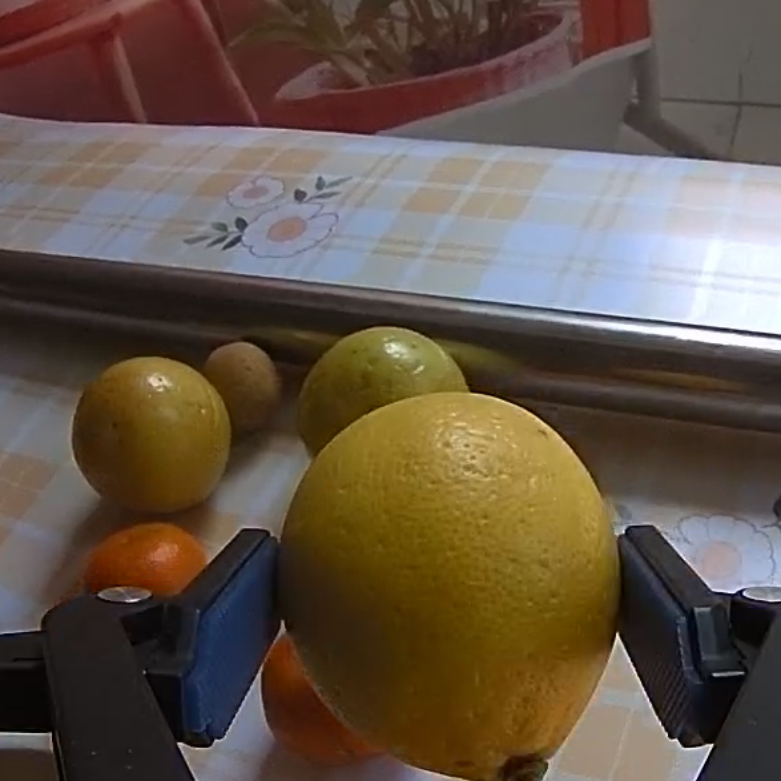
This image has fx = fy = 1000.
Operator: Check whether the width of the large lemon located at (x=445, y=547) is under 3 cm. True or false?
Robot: False
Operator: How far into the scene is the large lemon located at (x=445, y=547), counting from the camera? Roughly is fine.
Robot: 12 cm
